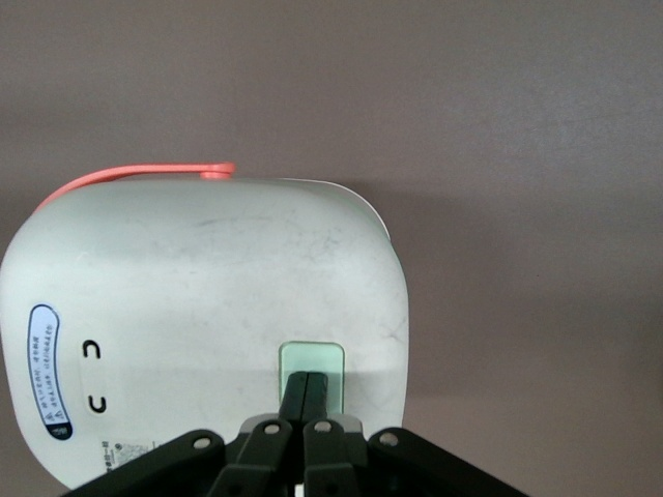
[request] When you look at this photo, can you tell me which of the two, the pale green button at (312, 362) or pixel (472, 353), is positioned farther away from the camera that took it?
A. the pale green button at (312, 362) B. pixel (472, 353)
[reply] B
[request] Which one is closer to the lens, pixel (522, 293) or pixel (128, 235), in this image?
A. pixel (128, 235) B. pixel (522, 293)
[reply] A
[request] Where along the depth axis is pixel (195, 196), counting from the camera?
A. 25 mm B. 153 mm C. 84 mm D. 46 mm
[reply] B
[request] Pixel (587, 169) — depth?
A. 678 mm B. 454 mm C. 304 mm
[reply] C
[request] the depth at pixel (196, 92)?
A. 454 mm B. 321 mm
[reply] B
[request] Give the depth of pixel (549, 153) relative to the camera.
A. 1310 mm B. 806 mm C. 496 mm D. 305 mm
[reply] D
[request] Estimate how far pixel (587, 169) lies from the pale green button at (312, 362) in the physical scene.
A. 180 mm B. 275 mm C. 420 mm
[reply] B
